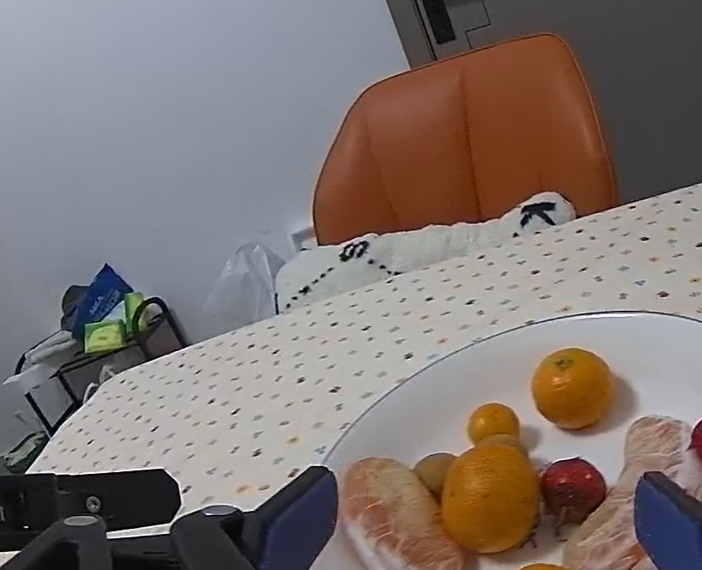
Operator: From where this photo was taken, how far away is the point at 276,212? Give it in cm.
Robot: 191.6
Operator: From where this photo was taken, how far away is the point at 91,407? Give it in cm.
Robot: 63.3
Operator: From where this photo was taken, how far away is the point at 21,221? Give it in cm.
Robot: 207.7
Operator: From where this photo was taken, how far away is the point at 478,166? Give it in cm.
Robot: 87.5
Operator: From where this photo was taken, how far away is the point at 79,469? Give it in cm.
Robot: 50.5
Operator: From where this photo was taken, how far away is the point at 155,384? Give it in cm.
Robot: 60.9
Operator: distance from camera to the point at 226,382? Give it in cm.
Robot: 53.8
